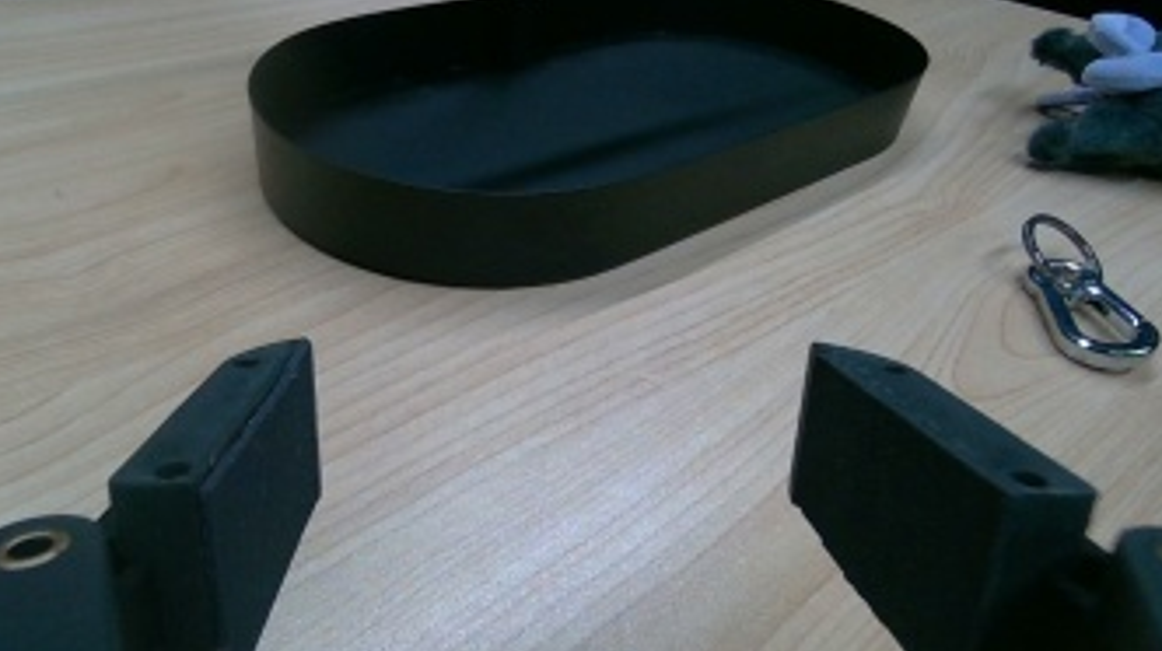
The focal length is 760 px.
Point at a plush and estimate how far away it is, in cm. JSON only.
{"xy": [1142, 89], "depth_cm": 29.6}
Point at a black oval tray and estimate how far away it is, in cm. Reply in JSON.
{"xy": [582, 225], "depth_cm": 21.7}
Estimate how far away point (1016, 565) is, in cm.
6.6
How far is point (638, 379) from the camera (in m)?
0.195
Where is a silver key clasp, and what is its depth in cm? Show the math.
Location: (1083, 292)
Edges: (1022, 234), (1132, 370)
Span in pixels = sqrt((1132 - 1022)^2 + (370 - 234)^2) = 175 px
True span ≈ 5.3 cm
Depth = focal length * true span / span in pixels = 760 * 5.3 / 175 = 23.0 cm
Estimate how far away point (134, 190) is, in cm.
25.6
